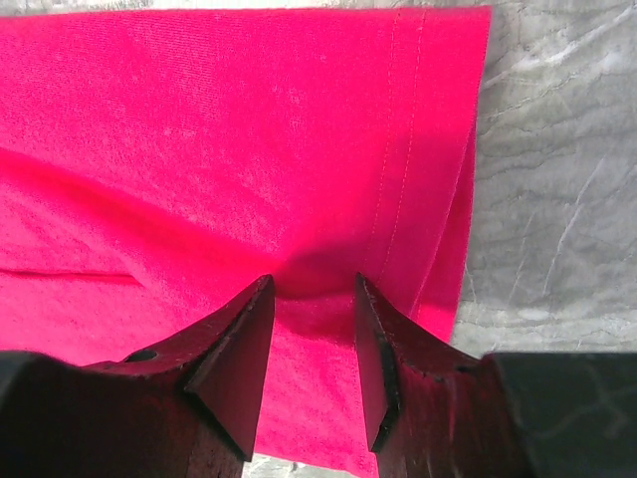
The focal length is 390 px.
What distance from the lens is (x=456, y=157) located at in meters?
0.109

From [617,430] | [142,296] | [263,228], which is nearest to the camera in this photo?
[617,430]

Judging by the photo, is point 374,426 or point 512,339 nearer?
point 374,426

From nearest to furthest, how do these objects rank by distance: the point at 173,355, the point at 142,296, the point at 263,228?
the point at 173,355 < the point at 263,228 < the point at 142,296

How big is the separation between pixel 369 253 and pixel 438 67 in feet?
0.201

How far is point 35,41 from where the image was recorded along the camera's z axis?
11.8 cm

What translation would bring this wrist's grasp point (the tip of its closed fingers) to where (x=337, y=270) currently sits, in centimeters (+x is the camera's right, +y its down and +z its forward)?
(0.9, -0.6, -0.8)

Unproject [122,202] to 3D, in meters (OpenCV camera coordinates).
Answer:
(-0.078, -0.013, 0.148)

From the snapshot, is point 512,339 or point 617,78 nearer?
point 617,78

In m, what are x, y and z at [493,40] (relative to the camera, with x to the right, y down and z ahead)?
(0.045, -0.053, 0.105)

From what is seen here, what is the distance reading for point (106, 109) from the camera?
0.408ft

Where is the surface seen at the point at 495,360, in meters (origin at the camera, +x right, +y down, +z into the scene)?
(0.014, 0.011, 0.033)

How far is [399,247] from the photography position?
129mm

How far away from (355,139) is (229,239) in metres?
0.063

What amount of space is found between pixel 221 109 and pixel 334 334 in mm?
94

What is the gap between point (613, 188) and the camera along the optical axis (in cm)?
11.5

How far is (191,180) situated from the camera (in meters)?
0.134

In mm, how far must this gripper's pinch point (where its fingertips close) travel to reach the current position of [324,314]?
13

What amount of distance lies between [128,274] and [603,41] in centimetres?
18.8

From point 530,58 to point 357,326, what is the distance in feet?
0.307

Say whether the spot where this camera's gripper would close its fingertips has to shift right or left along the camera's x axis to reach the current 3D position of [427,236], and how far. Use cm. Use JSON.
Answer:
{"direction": "right", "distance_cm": 3.7}

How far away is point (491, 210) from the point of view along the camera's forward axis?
12.8 centimetres

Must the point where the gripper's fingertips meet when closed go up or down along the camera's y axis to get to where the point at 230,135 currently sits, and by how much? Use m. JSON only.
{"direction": "up", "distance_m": 0.050}

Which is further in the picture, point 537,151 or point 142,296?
point 142,296

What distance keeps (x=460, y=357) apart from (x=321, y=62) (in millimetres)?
80

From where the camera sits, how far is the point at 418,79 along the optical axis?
0.333ft

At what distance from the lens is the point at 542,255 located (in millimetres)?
131
